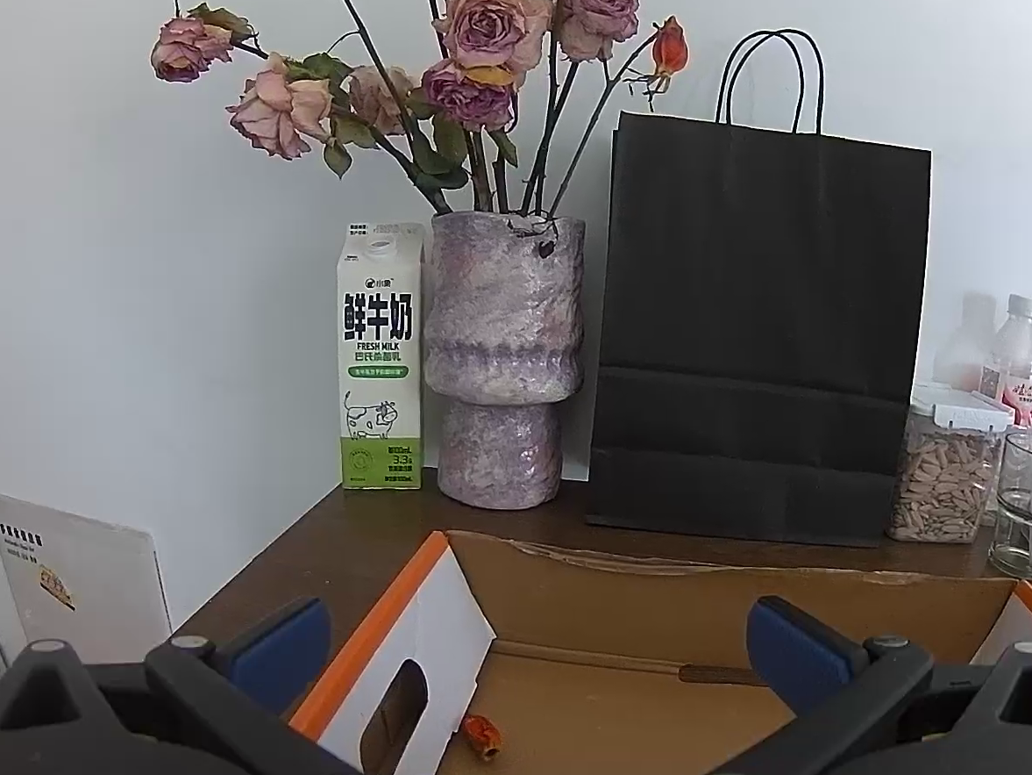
1. the milk carton at (381, 259) or the cardboard box at (615, 667) nearer to camera
The cardboard box.
2. Figure out the length of the milk carton at (381, 259). Answer in mm.
230 mm.
3. Would a 200 mm slot accommodate the milk carton at (381, 259) widthwise?
Yes.
4. How far off is the black paper bag at (766, 259) from the milk carton at (381, 259)? Answer in mm.
310 mm.
